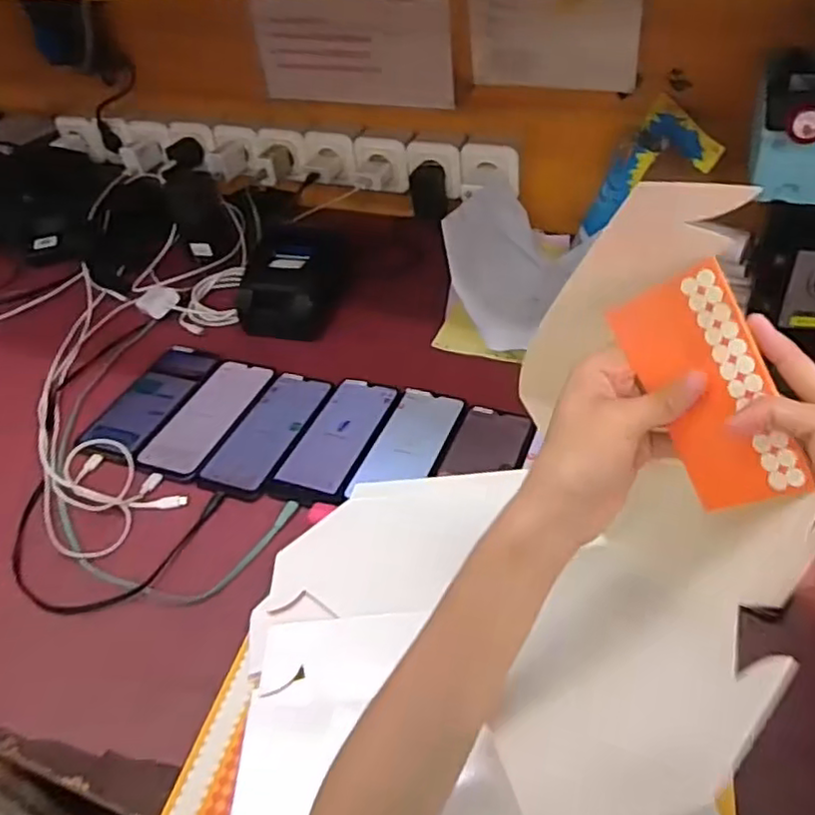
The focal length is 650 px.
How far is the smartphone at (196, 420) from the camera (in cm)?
71.1
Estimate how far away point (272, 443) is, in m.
0.688
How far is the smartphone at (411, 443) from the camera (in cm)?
66.6
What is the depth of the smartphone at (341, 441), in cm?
68.2
